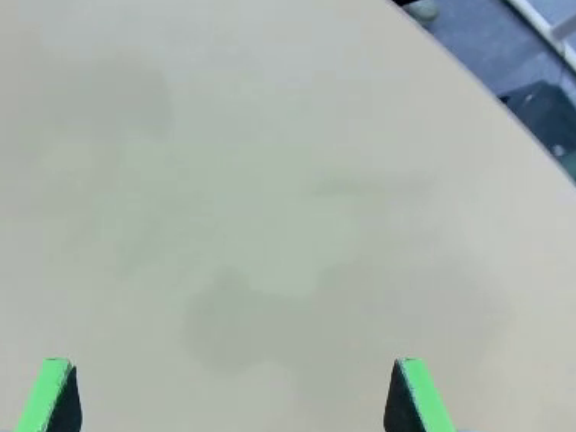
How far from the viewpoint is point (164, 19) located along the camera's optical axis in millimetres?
342

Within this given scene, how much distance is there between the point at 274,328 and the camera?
331 millimetres

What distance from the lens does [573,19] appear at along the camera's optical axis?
1.614m

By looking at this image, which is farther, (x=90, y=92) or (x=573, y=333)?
(x=573, y=333)

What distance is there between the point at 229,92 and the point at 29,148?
13.0 cm

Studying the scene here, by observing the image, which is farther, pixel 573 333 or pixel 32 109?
pixel 573 333

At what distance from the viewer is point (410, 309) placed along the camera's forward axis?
36.4 cm

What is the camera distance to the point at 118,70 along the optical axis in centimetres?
32.7

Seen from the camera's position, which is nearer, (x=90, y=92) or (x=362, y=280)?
(x=90, y=92)

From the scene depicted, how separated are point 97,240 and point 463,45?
1534mm

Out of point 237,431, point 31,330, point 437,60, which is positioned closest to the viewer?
point 31,330

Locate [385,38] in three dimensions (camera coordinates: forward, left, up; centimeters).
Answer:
(39.6, -7.5, 13.1)

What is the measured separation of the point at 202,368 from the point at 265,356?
39 millimetres

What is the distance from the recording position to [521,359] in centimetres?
39.0

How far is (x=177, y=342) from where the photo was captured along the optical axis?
1.023ft

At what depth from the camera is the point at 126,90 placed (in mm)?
326

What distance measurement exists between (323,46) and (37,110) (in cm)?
19.7

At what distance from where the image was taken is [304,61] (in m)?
0.369

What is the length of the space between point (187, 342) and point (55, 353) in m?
0.077

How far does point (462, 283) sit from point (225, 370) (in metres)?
0.178

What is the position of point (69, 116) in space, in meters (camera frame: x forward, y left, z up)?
(0.312, 0.130, 0.061)

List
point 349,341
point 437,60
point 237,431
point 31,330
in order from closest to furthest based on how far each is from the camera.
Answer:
point 31,330, point 237,431, point 349,341, point 437,60

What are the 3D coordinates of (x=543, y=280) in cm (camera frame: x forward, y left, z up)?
(40.8, -20.4, -4.9)
